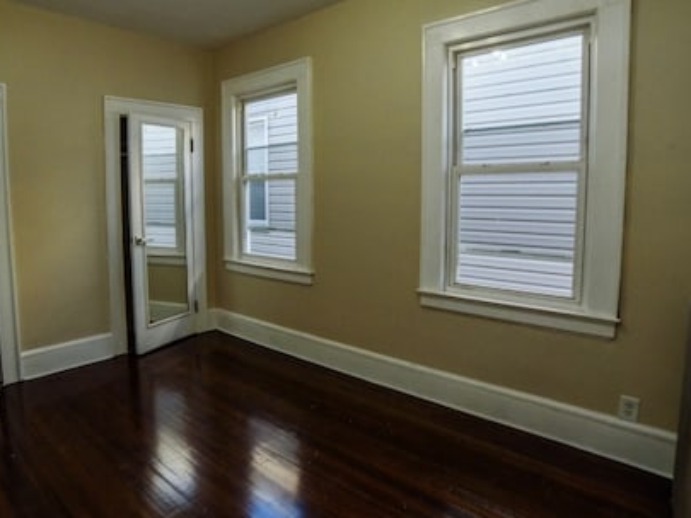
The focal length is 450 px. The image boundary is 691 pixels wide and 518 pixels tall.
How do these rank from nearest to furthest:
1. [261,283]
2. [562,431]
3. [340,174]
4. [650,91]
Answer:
[650,91] < [562,431] < [340,174] < [261,283]

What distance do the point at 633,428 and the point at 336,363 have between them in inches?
69.6

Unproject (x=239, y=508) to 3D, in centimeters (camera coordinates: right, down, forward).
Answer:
(-46, 105, 192)

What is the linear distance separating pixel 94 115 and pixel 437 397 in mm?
3204

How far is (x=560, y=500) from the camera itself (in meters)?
2.15

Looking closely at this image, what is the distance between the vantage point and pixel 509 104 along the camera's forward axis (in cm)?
260

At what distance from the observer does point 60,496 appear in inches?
74.2

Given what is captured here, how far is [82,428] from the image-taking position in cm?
243

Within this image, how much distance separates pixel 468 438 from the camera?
2.60 meters

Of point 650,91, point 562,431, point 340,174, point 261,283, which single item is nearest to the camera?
point 650,91

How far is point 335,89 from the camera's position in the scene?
3.16m

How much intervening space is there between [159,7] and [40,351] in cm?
266

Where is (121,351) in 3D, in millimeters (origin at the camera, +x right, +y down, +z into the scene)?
(-1872, 772, 3543)

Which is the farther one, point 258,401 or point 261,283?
point 261,283

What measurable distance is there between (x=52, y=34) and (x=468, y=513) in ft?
12.6

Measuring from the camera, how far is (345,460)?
2.32 meters

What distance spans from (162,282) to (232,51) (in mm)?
2146

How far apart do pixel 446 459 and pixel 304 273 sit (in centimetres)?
167

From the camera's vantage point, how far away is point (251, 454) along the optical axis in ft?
7.61

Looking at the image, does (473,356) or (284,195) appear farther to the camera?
(284,195)

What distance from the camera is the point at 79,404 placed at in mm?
2689

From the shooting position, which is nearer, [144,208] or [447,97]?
[447,97]

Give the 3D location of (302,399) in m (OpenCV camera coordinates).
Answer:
(-0.30, 0.90, 2.95)
